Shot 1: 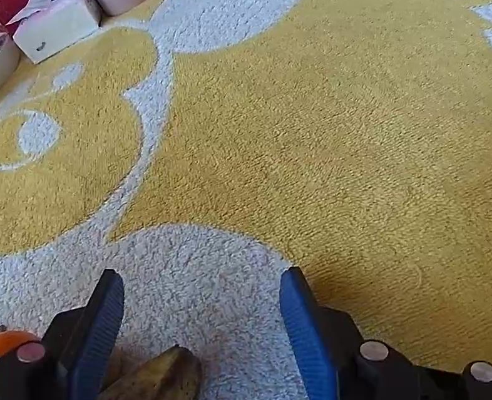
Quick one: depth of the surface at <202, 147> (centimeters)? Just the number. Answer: 18.8
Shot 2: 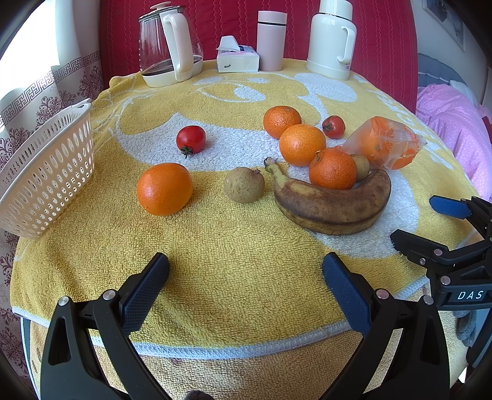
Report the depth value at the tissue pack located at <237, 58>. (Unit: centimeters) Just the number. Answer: 32.7
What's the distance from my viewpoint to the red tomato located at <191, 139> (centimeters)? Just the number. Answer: 16.2
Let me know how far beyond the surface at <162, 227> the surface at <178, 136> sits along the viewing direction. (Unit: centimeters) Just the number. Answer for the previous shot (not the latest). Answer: 3.2
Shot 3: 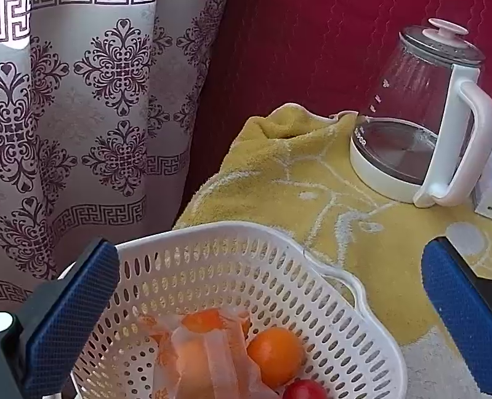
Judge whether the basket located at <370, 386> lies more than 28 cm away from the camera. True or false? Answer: False.
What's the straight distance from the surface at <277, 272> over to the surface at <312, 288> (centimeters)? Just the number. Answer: 2.9
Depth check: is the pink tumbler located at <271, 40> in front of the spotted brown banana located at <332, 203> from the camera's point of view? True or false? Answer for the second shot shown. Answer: False.
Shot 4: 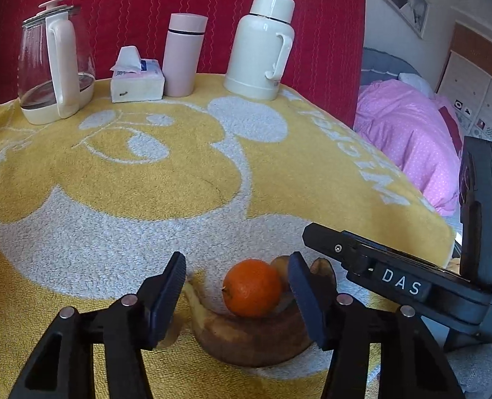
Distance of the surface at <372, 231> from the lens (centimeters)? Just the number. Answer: 23.1
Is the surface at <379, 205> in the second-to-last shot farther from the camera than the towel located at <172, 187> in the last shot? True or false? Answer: True.
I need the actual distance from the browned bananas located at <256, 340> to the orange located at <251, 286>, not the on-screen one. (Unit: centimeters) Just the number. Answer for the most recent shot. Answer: 3.2
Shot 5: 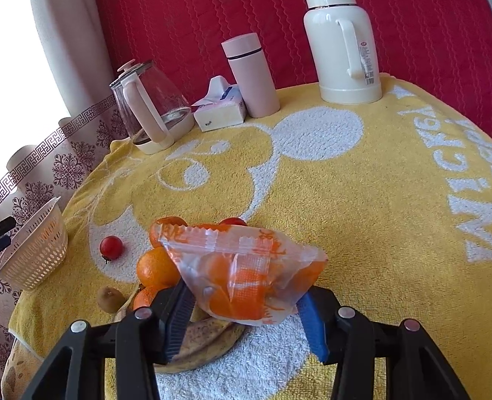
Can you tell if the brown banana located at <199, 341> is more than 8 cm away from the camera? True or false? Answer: True.
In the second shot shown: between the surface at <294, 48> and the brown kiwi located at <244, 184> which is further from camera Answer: surface at <294, 48>
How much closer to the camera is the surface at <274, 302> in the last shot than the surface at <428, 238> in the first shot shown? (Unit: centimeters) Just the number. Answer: 3.3
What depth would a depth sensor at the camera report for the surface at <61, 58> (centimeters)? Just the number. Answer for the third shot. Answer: 46.4
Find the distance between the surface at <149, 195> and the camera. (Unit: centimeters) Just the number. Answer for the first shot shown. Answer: 18.1
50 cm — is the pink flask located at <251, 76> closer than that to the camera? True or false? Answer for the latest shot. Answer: True.
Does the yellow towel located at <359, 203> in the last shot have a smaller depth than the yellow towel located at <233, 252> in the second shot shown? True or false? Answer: False.
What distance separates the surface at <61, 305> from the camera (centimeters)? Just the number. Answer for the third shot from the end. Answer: 8.2
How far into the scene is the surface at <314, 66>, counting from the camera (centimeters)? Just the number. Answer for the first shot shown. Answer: 19.4
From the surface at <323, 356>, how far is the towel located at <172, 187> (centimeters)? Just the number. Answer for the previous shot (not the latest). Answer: 19.4
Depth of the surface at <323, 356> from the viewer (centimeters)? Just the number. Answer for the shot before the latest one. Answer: 12.2
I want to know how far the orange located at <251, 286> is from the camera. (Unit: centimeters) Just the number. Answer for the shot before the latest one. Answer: 12.3
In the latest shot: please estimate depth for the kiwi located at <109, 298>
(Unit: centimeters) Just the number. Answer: 17.2
